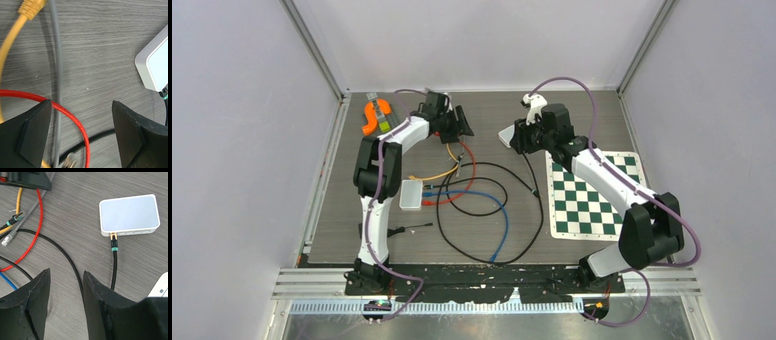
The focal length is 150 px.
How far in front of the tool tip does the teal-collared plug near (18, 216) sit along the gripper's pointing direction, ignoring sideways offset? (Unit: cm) approximately 18.6 cm
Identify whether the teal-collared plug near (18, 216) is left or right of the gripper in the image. left
